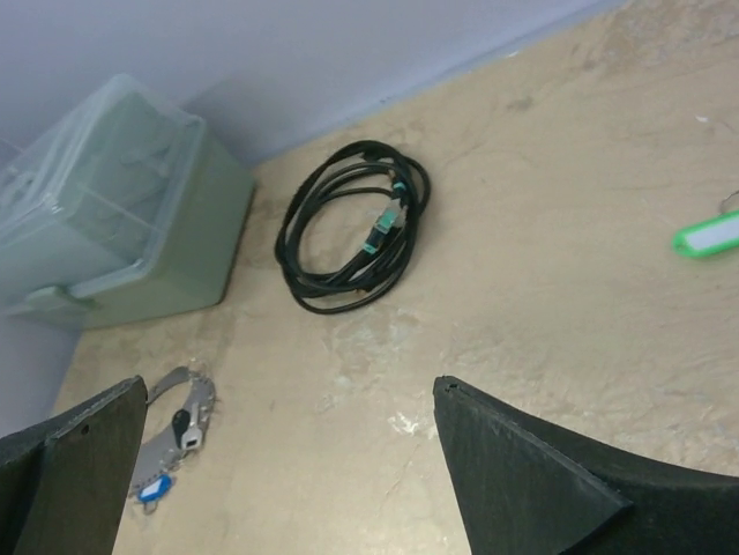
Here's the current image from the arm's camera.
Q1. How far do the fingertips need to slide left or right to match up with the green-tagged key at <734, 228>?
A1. Right by 249 mm

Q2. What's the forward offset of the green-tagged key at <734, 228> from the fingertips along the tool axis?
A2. 131 mm

